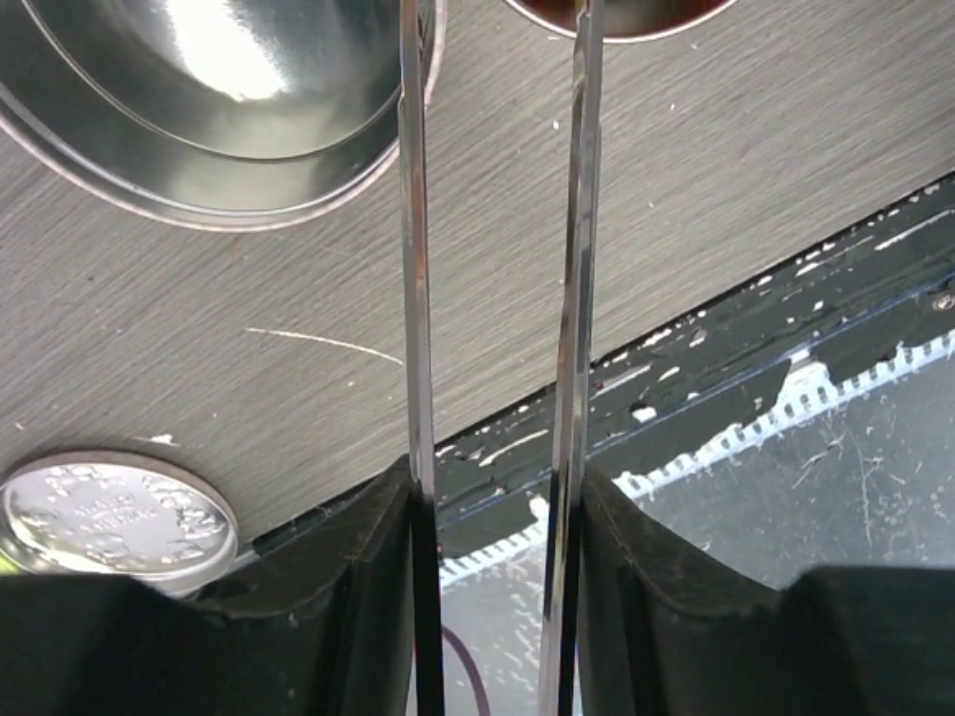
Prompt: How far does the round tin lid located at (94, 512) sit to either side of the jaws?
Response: 24.7cm left

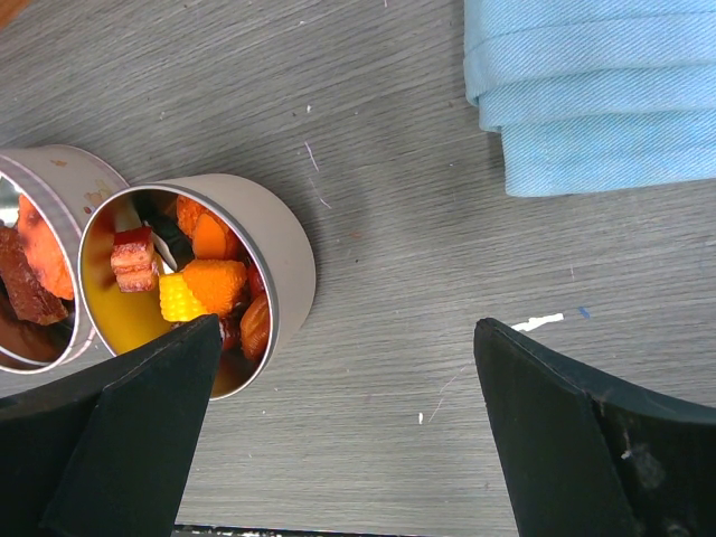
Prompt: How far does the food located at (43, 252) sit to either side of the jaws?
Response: 19.9cm left

